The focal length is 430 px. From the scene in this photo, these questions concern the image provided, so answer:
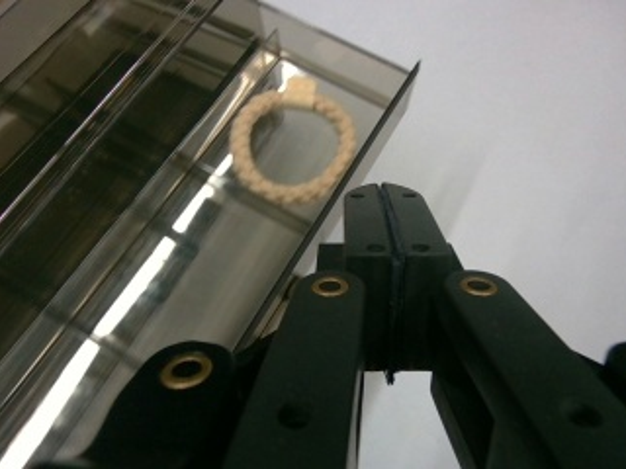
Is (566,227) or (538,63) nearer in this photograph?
(566,227)

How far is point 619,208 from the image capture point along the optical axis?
23.6 cm

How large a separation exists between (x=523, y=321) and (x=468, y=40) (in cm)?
28.6

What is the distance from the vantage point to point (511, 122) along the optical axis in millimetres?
265

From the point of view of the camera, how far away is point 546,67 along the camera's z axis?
10.99 inches

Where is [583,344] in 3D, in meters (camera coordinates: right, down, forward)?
(0.142, 0.058, 0.210)

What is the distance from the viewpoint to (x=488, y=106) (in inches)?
10.65

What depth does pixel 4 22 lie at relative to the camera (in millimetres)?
230

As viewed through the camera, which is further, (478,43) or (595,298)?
(478,43)

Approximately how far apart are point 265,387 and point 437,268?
4.2cm

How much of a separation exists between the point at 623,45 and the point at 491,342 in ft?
1.084

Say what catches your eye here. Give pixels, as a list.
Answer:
- box wall (380,114)
- ring (294,141)

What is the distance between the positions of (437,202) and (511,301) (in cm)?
18.4

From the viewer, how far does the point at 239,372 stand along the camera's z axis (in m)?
0.065

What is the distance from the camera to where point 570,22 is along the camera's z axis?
293 mm

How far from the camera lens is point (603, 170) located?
246 millimetres

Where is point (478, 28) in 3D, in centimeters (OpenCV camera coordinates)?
(12.0, -15.0, 29.7)

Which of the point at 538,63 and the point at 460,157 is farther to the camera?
the point at 538,63
